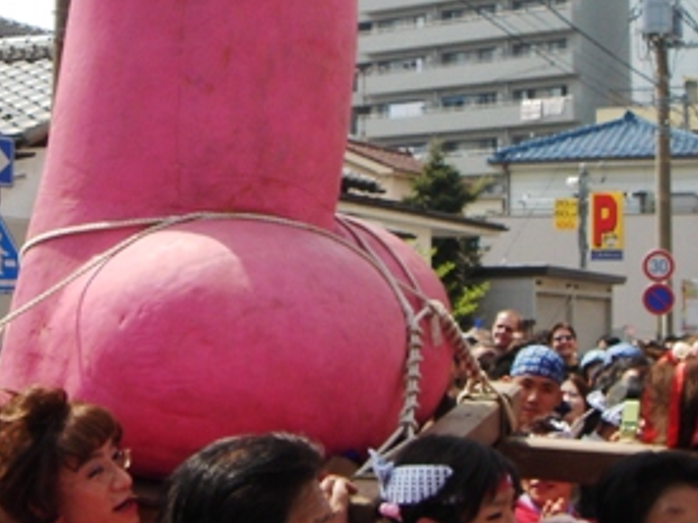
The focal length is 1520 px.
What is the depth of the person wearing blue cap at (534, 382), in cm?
657.4
